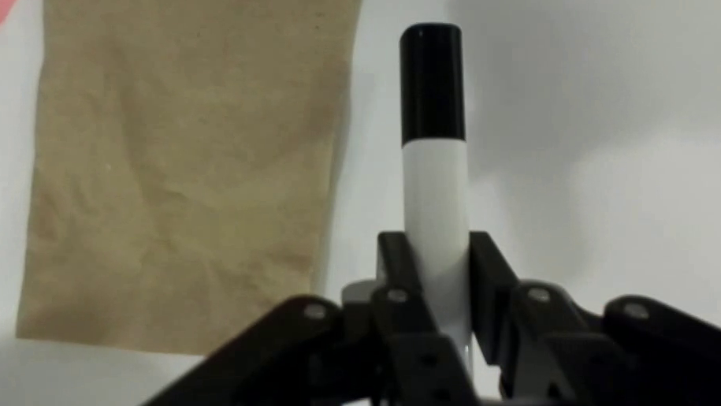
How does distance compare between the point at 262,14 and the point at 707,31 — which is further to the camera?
the point at 707,31

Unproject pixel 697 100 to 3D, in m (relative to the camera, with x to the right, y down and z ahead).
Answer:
(0.127, -0.039, 0.227)

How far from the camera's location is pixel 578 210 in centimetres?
22.7

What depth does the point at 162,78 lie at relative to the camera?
0.652 ft

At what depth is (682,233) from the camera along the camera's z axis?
234mm

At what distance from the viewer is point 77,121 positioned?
0.649 feet

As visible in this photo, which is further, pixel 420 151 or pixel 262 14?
pixel 262 14

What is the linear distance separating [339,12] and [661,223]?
148mm

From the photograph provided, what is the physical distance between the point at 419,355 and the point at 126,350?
0.152 metres

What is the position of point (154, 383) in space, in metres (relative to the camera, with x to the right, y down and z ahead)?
(-0.080, 0.070, 0.218)

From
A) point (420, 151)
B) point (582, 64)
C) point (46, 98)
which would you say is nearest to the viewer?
point (420, 151)

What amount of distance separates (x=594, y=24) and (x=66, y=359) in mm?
232

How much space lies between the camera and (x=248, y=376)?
0.322ft

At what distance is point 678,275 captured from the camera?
0.236 meters

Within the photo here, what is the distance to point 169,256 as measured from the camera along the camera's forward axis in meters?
0.208

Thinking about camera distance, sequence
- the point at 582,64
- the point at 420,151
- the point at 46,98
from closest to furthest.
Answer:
the point at 420,151 → the point at 46,98 → the point at 582,64

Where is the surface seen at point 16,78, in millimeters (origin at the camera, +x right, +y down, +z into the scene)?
(-119, -43, 194)

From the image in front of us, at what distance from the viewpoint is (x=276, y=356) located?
104 mm

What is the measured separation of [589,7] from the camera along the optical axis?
0.214m

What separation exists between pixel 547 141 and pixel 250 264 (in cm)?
12.0

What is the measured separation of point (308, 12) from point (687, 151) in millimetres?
153

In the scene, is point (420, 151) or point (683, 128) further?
point (683, 128)

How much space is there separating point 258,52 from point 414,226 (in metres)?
0.087
